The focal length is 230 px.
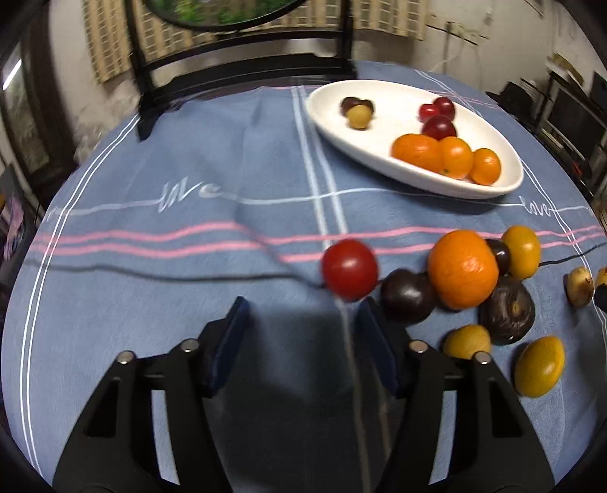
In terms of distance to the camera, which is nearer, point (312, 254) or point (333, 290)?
point (333, 290)

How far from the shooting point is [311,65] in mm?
302

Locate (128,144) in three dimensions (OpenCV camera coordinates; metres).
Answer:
(-0.260, -0.144, 0.252)

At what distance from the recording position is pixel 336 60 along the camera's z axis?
0.297 m

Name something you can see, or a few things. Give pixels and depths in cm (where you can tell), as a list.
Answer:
- wrinkled dark passion fruit [507,314]
- dark plum [407,301]: 10.4 cm
- red tomato [349,267]: 11.1 cm

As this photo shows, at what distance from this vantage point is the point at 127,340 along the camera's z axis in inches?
4.12

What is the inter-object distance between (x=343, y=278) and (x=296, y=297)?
0.028 metres

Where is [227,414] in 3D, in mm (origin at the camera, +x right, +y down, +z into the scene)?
(-37, 85, 86)

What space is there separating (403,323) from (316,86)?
1.261ft

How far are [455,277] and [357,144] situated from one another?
11.0 centimetres

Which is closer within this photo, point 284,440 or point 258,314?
point 284,440

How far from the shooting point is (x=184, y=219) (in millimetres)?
151

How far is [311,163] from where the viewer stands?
0.624 ft

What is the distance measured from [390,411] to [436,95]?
386 millimetres

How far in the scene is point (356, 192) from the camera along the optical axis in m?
0.170

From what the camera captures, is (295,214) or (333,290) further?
(295,214)

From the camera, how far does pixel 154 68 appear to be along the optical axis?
9.50 inches

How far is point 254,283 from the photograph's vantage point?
0.127m
